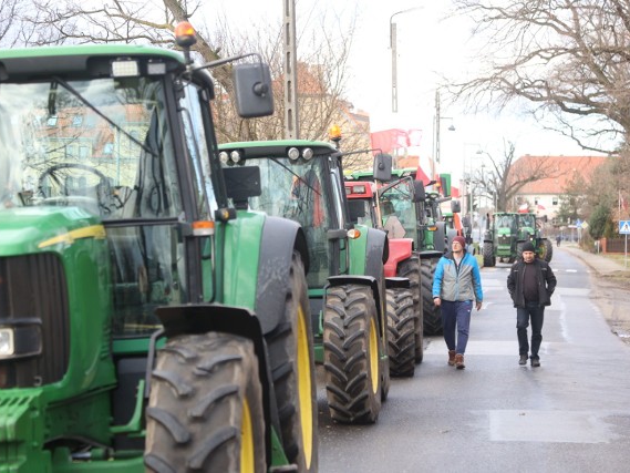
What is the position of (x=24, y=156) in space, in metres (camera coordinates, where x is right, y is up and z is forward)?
(-1.43, 0.39, 5.34)

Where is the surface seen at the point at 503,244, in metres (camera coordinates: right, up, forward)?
(9.15, -0.38, 52.68)

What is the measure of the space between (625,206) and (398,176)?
47.6m

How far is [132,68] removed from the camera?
5.29 m

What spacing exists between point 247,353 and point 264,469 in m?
0.59

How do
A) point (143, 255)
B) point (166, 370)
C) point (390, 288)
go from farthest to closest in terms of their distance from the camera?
point (390, 288) > point (143, 255) > point (166, 370)

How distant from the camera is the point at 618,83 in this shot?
28.5m

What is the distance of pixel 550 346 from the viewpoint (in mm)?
17077

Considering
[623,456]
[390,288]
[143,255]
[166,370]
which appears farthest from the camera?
[390,288]

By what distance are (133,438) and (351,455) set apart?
12.8ft

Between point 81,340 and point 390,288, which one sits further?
point 390,288

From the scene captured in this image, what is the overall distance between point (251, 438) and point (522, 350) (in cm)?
1006

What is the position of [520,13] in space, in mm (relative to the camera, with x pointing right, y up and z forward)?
(6095, 6586, 32066)

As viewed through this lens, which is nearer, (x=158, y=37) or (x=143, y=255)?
(x=143, y=255)

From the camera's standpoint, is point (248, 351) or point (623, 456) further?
point (623, 456)

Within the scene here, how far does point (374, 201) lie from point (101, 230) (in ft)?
41.8

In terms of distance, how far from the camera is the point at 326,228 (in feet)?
35.4

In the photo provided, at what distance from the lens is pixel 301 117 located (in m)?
27.3

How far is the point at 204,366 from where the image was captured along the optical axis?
460 cm

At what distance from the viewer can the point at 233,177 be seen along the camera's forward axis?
6776 millimetres

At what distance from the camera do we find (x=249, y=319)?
4.96 meters

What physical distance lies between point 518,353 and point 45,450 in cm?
1192

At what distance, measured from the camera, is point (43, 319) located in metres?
4.66
